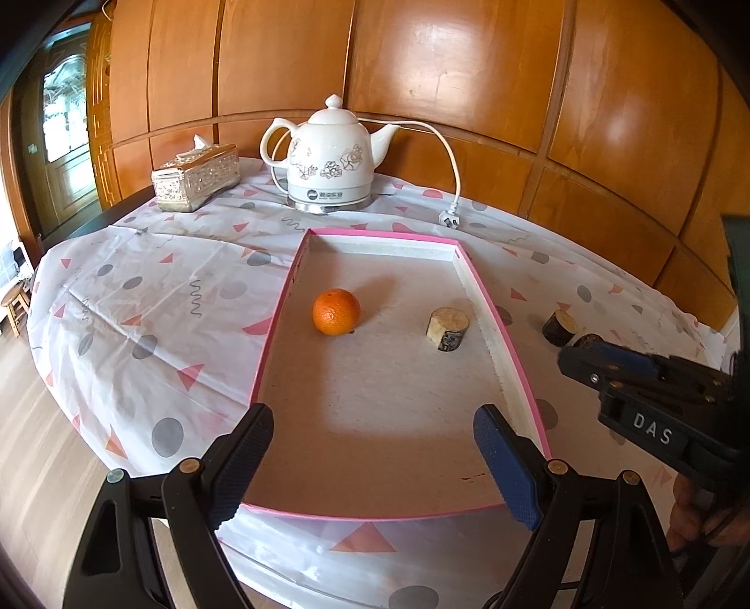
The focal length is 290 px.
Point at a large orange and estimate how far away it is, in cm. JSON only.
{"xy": [337, 309], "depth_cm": 22.0}
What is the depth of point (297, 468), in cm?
15.8
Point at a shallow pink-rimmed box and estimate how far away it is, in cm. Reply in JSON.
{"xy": [373, 411], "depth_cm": 19.4}
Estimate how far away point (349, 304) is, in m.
0.23
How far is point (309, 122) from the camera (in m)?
0.37
